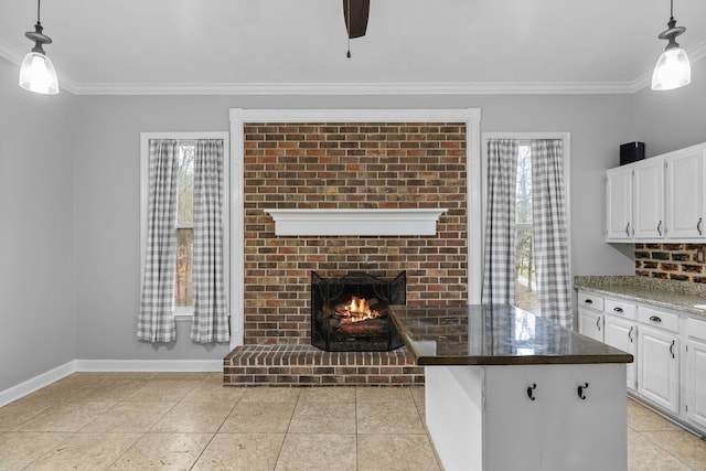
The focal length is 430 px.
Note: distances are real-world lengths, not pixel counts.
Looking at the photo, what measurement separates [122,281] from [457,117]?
3693 mm

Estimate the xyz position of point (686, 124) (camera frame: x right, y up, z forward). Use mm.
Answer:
(2798, 934, 3604)

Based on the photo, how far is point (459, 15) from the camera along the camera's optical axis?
2943mm

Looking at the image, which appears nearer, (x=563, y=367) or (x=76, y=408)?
(x=563, y=367)

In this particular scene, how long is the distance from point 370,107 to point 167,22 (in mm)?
1936

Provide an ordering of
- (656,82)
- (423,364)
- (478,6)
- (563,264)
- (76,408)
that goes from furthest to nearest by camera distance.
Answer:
(563,264) > (76,408) > (478,6) > (656,82) > (423,364)

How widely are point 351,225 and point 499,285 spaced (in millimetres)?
1573

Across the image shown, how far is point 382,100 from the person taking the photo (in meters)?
4.26

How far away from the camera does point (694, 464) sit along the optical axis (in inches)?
99.4

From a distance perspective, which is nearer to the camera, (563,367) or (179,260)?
(563,367)

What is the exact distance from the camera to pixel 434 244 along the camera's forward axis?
425 centimetres

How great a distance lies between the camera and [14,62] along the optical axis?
11.4ft

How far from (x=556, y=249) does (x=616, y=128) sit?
136 cm

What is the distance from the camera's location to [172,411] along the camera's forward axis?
3.29 metres

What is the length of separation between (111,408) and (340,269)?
2209 millimetres

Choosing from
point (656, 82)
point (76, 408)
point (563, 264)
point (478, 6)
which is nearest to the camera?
point (656, 82)

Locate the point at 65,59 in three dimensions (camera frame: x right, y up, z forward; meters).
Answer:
(-2.45, 1.50, 3.66)

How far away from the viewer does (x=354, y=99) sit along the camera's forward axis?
426cm

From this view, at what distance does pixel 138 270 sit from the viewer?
4266mm

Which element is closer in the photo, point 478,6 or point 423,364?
point 423,364

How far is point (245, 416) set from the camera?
3188mm

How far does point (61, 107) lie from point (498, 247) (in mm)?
4394

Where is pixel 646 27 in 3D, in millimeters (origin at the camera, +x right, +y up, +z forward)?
(2128, 1509, 3111)
